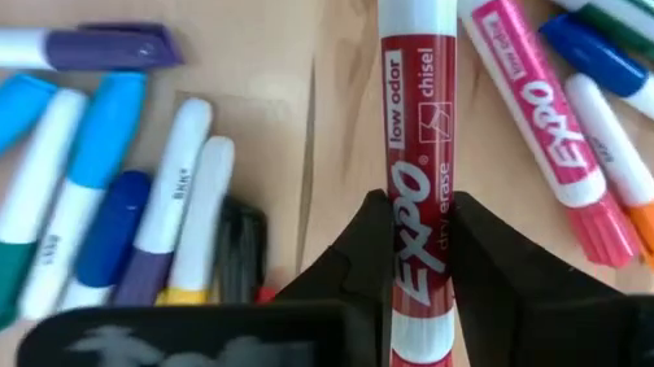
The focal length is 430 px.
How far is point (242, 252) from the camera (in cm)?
13.8
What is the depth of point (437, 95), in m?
0.089
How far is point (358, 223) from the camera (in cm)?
8.5
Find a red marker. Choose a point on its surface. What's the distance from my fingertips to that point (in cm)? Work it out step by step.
Where the fingertips would meet: at (427, 218), depth ≈ 10.9 cm
Red marker: at (415, 108), depth ≈ 8.9 cm
Forward = object depth − fingertip depth = 8.9 − 10.9 = -2.0 cm
Right of the fingertips ≈ -0.4 cm
Down from the fingertips ≈ -2.6 cm
Distance = √(forward² + right² + down²) = √((-2.0)² + (-0.4)² + (-2.6)²) = 3.3 cm
